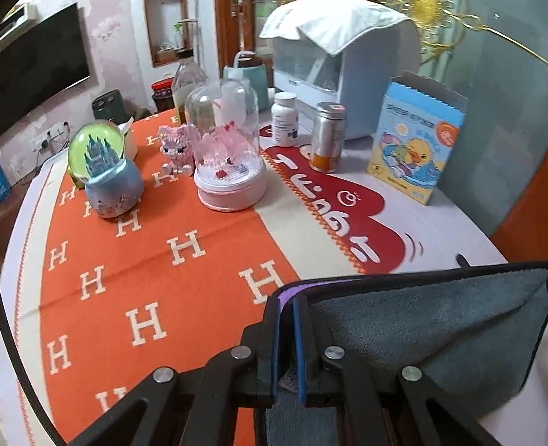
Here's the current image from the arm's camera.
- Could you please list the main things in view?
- Grey cloth, gripper, patterned tablecloth, domed pink container, small bottle, metal can, blue carton, round ornament, screen
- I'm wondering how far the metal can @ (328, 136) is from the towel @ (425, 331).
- 30.9 centimetres.
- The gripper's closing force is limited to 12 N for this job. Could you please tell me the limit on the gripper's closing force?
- The gripper's closing force is limited to 12 N.
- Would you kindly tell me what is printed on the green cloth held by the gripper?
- The cloth by the gripper is actually dark grey rather than green, and it looks plain with no print.
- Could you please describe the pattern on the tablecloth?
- It has a large orange-red area with white symbols that look like written characters, plus pale borders.
